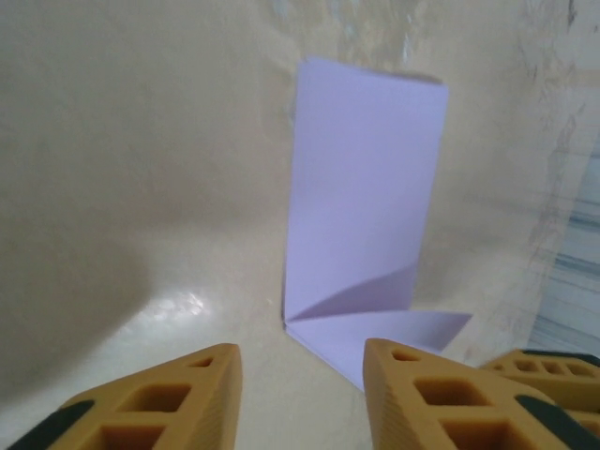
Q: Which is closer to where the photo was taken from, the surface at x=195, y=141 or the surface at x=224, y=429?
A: the surface at x=224, y=429
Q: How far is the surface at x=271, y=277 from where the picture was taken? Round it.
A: 13 cm
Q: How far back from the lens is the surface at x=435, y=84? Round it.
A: 17 cm
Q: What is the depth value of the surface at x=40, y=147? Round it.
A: 7 cm
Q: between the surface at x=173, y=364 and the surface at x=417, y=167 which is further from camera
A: the surface at x=417, y=167
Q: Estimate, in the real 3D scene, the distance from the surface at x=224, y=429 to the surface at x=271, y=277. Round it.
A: 6 cm
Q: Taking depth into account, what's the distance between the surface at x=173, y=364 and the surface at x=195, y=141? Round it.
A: 6 cm
